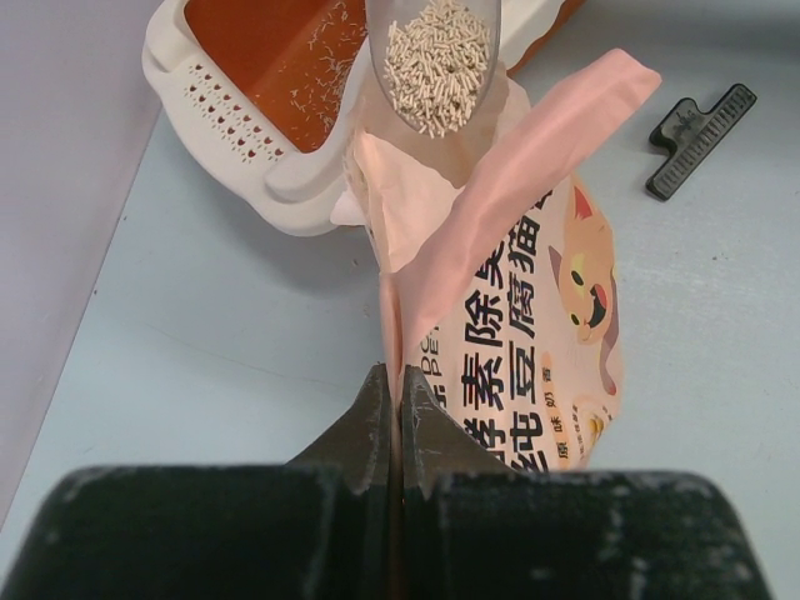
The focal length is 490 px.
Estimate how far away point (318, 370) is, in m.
0.45
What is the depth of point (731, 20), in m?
0.39
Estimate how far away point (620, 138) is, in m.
0.40
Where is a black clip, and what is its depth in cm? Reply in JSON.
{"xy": [690, 131], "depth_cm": 37.4}
